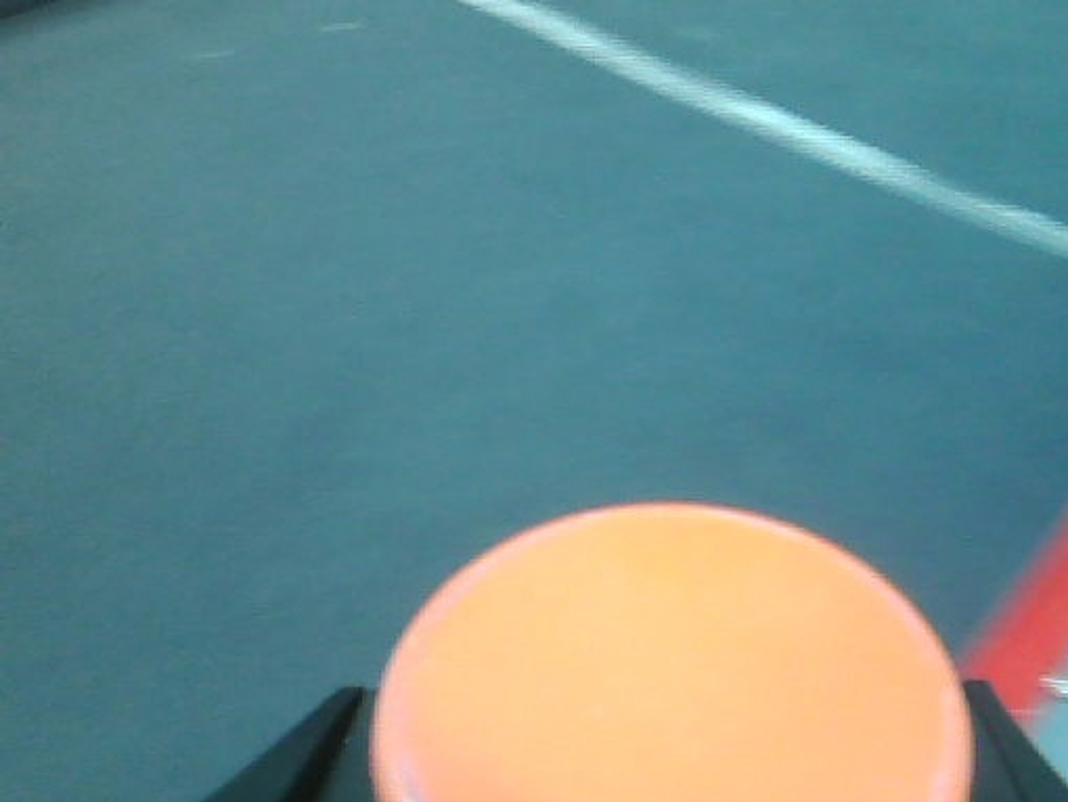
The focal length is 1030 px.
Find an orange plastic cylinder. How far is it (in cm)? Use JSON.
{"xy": [671, 715], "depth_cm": 8.2}
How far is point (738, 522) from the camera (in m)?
0.106
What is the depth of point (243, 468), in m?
0.491
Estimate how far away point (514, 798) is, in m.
0.075
